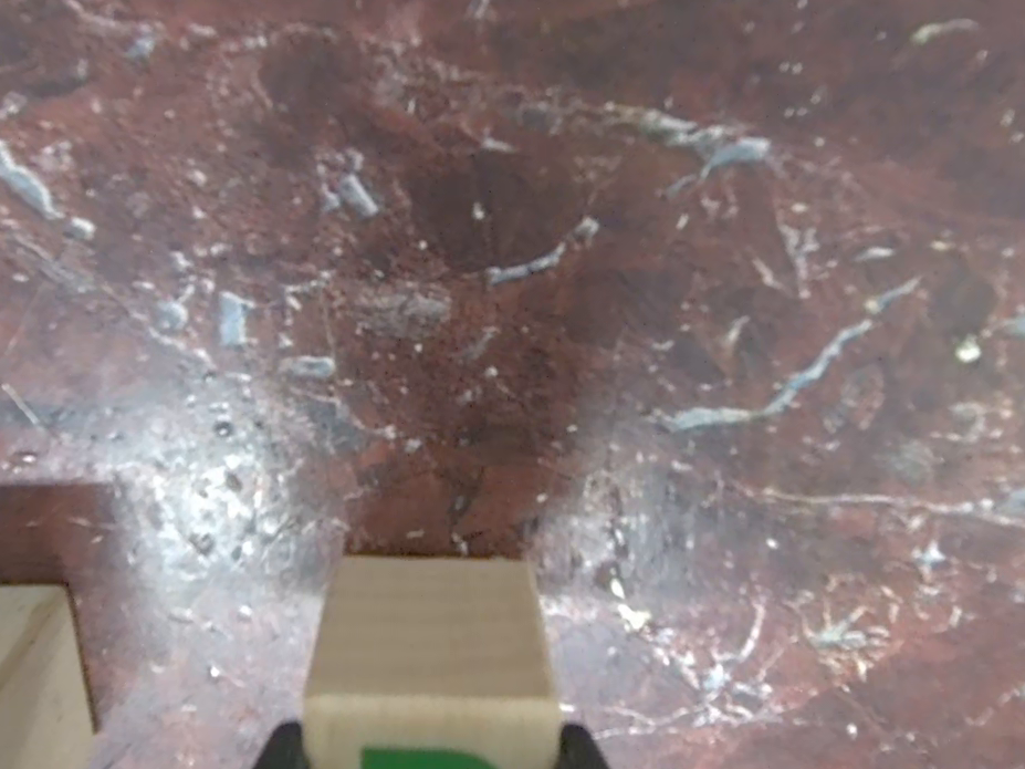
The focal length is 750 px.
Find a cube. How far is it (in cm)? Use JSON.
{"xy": [433, 714], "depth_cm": 8.4}
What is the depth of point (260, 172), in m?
0.097
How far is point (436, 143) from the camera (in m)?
0.096
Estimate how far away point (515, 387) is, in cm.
10.6
